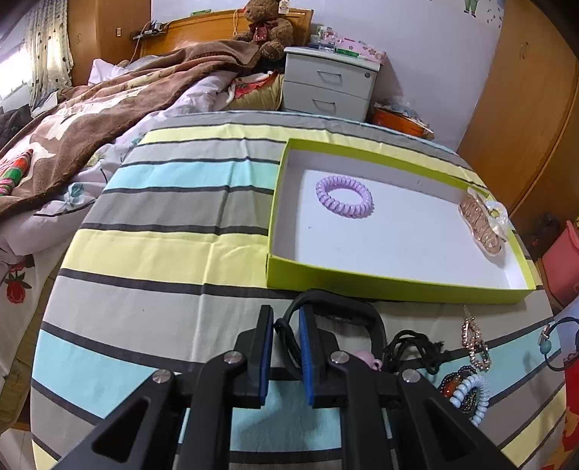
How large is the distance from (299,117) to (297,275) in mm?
303

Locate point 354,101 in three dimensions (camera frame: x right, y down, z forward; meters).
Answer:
(0.276, -0.573, 0.854)

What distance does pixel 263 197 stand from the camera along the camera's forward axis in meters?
0.206

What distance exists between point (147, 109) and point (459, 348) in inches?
31.82

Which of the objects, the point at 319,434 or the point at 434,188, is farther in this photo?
the point at 434,188

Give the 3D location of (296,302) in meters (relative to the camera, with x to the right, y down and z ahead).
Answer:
(0.004, 0.037, 0.126)

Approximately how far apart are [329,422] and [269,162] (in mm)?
238

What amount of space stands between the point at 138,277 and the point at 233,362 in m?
0.114

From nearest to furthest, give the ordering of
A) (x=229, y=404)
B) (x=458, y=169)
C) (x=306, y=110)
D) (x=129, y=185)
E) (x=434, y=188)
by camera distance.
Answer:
(x=229, y=404) → (x=129, y=185) → (x=434, y=188) → (x=458, y=169) → (x=306, y=110)

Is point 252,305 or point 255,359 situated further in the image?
point 252,305

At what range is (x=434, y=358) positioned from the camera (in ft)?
0.396

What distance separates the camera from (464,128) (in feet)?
3.386

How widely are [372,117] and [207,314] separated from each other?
50.17 inches

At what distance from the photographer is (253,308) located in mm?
139

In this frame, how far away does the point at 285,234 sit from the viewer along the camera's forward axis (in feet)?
0.582

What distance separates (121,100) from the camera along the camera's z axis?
1.962 feet

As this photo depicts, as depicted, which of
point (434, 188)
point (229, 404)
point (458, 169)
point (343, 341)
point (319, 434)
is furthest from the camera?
point (458, 169)

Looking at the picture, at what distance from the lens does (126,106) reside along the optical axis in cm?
54.8

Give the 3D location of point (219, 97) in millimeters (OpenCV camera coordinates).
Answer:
(-237, -480, 682)

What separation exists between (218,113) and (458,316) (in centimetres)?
42.1

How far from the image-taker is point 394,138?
13.83 inches

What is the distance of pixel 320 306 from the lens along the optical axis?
13.1cm
